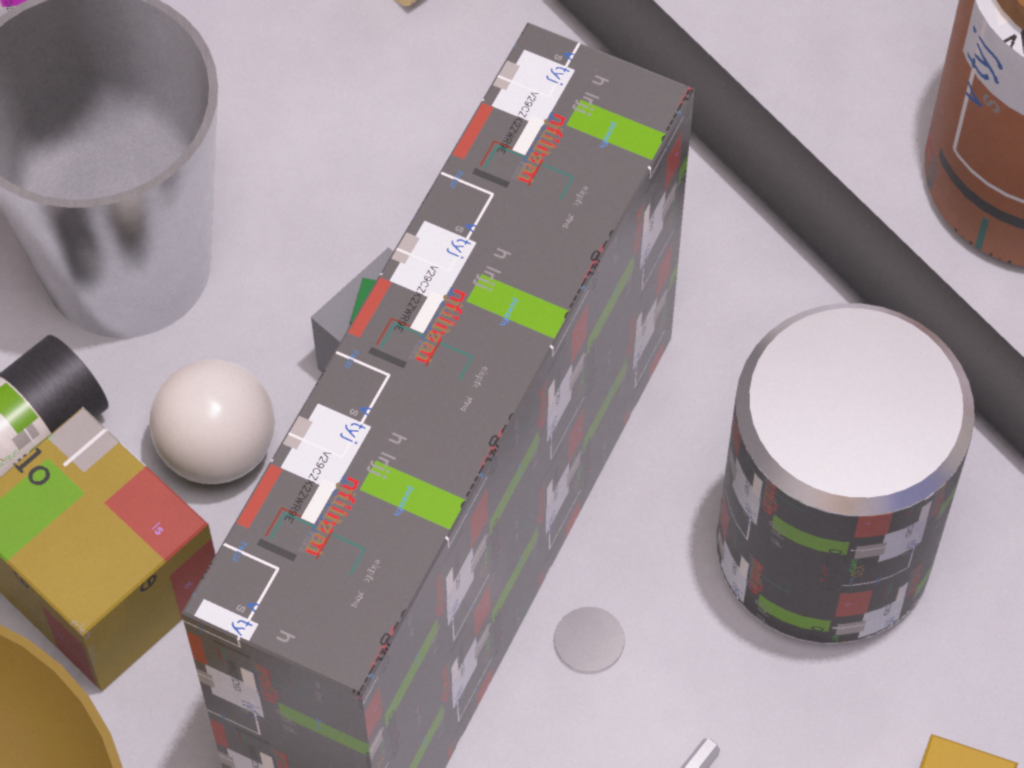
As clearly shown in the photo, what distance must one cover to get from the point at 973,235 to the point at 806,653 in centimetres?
17.0

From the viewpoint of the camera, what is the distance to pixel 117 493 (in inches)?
37.26

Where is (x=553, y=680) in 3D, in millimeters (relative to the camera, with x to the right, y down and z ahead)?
(14, 99, 969)

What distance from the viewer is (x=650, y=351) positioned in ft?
3.28

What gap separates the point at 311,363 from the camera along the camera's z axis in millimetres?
1025

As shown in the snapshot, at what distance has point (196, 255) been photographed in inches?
39.51

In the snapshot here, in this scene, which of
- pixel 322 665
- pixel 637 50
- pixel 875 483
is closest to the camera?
pixel 322 665

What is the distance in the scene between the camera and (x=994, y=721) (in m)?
0.96

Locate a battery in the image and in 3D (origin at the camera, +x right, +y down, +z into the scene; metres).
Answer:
(43,397), at (-0.159, 0.005, 0.984)

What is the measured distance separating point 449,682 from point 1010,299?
26.9cm

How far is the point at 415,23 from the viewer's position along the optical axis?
3.585 ft

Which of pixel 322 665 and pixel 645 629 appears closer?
pixel 322 665

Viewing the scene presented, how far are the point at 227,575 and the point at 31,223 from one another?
0.19 metres

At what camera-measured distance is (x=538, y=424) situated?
870 mm

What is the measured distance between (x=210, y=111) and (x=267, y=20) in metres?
0.16

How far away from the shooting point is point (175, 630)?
978mm

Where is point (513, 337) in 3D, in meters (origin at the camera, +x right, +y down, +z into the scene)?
(0.000, -0.014, 0.846)

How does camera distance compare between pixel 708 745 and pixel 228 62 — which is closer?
pixel 708 745

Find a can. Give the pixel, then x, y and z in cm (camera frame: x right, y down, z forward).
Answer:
(841, 471), at (10.1, 2.7, 88.2)
